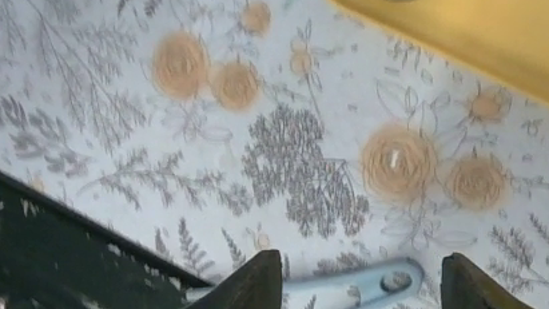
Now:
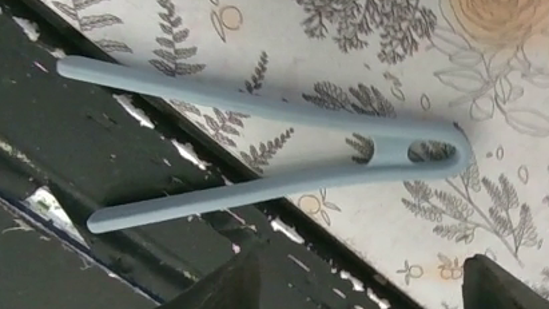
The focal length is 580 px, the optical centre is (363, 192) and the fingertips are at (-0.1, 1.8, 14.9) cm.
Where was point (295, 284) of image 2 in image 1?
out of view
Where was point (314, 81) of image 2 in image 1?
[316, 261]
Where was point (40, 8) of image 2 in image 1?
[179, 269]
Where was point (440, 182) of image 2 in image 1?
[415, 301]
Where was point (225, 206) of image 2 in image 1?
out of view
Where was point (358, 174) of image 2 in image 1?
out of view
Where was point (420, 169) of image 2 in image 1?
[391, 294]
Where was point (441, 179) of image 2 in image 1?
[414, 298]
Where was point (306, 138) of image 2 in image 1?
[324, 298]
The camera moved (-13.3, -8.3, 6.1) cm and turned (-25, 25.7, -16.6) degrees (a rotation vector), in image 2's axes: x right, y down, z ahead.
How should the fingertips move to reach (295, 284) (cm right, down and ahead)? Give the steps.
In image 1: out of view, so can't triangulate
Depth by eye ≈ 23.7 cm
Right of the camera = (x − centre x) × depth ÷ focal length = (295 − 363) × 23.7 ÷ 580 = -2.8 cm
Down from the camera = (y − centre y) × depth ÷ focal length = (284 − 192) × 23.7 ÷ 580 = 3.8 cm
Offset = (right, down, depth) − fingertips = (-2.8, 3.8, 23.7) − (-0.1, 1.8, 14.9) = (-2.7, 2.0, 8.8) cm
If I closed now, would that point be between the fingertips? no
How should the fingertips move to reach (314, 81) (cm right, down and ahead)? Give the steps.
In image 1: (316, 261)
Lens distortion: small
Corrected for the turn = (316, 261) rotated by (25, -25.7, 16.6) degrees = (31, -76)
Shift in x = 31 − 314 = -283 px
Pixels from centre = 31 − 363 = -332 px
Depth = (focal length × move right − pixels from centre × move ahead) ÷ shift = (580 × (-13.3) − (-332) × 6.1) ÷ (-283) = (-7714 − (-2025.2)) ÷ (-283) = -5688.8 ÷ (-283) = 20.1 cm
Right of the camera = (x − centre x) × depth ÷ focal length = (314 − 363) × 20.1 ÷ 580 = -1.7 cm
Down from the camera = (y − centre y) × depth ÷ focal length = (81 − 192) × 20.1 ÷ 580 = -3.8 cm
Offset = (right, down, depth) − fingertips = (-1.7, -3.8, 20.1) − (-0.1, 1.8, 14.9) = (-1.6, -5.6, 5.2) cm
If I closed now, would that point be between the fingertips? no
